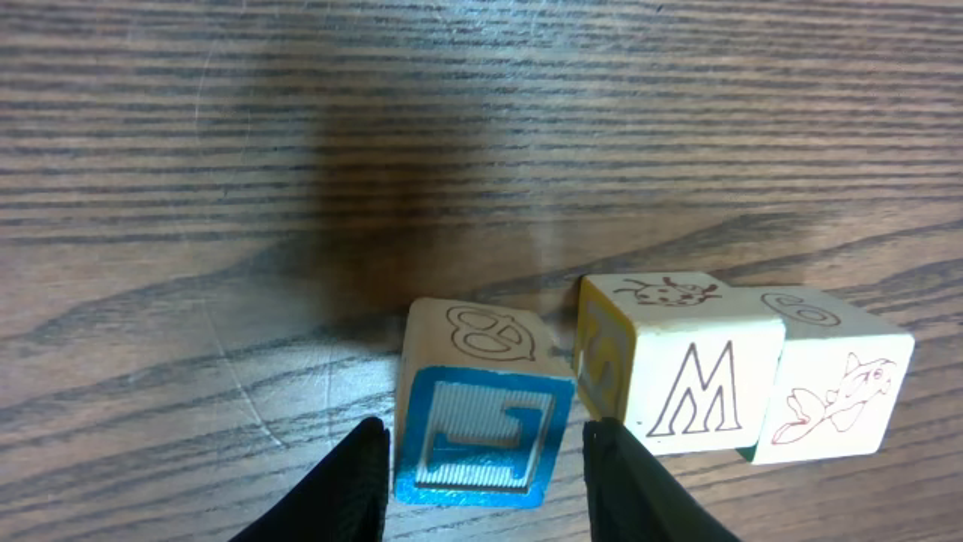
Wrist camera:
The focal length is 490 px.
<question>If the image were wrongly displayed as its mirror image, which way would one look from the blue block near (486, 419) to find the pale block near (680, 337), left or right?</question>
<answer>Left.</answer>
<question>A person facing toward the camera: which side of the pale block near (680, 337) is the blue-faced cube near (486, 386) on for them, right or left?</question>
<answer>Right.</answer>
